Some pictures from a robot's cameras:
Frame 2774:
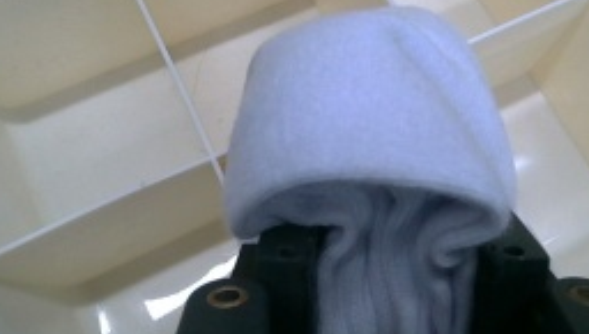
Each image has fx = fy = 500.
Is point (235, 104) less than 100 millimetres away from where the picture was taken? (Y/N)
N
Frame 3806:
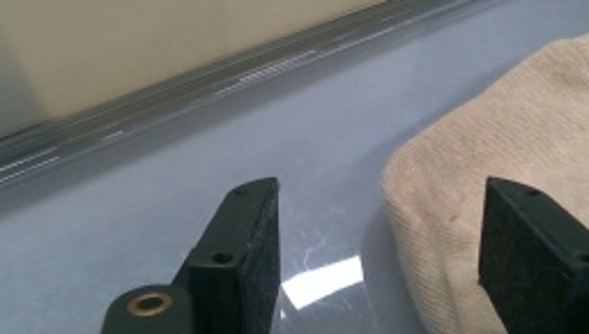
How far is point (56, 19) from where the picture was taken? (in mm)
roughly 127 millimetres
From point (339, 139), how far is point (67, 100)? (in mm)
roughly 79 millimetres
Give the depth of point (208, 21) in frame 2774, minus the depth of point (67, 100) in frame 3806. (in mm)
24 millimetres
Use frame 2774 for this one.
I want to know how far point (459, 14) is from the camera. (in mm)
roughly 183 millimetres
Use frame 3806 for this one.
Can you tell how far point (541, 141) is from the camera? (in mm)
roughly 140 millimetres
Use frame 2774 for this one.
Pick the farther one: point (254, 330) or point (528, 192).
point (528, 192)
